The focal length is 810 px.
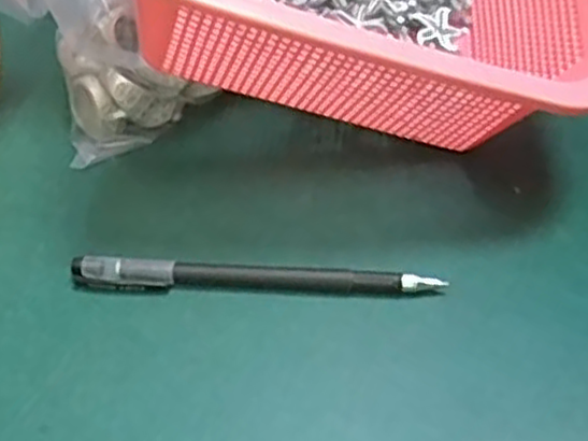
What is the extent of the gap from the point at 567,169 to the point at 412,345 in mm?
129

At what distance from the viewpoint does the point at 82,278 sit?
337mm

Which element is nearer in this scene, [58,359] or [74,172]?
[58,359]

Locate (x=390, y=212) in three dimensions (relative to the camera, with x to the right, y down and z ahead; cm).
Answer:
(4.3, -0.3, 36.8)

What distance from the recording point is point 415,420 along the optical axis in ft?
0.966

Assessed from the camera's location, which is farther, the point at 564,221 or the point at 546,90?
the point at 564,221

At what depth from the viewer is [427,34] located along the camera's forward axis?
413mm

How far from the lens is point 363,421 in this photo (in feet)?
0.966

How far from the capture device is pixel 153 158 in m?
0.397

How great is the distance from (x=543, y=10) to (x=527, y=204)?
0.301ft

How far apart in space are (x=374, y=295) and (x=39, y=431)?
14.2cm

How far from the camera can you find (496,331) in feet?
1.062

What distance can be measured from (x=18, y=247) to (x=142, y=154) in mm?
79

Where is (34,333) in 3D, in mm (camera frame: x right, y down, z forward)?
(-106, 46, 321)

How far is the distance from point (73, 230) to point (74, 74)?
89 millimetres

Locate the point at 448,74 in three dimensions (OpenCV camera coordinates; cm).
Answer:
(5.6, -5.3, 30.3)

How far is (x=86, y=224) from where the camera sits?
364 millimetres

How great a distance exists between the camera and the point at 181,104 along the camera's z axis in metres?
0.408

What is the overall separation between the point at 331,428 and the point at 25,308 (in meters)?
0.137

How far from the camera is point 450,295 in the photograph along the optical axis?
33.3cm

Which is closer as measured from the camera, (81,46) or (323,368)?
(323,368)
